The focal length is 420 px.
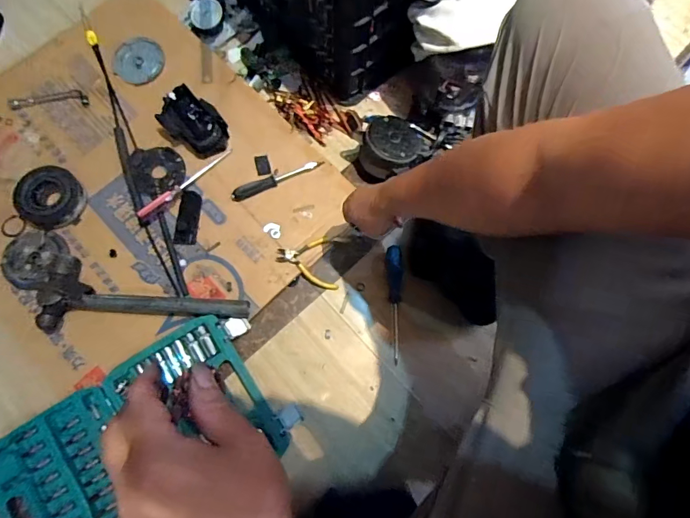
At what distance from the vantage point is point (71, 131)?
800mm

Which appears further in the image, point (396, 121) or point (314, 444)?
point (396, 121)

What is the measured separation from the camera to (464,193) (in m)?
0.374

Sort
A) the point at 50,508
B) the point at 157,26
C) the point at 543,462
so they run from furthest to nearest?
1. the point at 157,26
2. the point at 50,508
3. the point at 543,462

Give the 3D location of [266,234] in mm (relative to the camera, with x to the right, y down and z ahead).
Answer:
(-139, -43, 737)

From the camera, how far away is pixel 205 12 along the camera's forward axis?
0.831 metres

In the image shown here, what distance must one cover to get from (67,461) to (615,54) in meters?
0.866

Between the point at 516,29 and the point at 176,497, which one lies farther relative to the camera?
the point at 516,29

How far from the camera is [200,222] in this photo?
29.40 inches

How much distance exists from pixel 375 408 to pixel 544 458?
1.235 ft

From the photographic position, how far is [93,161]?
0.784 meters

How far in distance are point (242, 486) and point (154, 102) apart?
0.802 metres

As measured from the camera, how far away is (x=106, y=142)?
79.6 cm

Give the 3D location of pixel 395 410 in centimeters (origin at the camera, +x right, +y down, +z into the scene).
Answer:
(8.1, 24.5, 67.8)

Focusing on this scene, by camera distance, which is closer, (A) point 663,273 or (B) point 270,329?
(A) point 663,273

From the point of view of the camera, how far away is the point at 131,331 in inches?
27.80

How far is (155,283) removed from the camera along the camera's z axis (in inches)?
28.33

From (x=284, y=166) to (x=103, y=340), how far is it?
0.430 metres

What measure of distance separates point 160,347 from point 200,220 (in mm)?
227

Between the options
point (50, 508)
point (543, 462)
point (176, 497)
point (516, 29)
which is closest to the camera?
point (176, 497)

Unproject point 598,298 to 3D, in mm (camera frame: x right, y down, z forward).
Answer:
(214, 33, 353)

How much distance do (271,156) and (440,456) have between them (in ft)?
1.912

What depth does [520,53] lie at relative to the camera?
0.393 metres
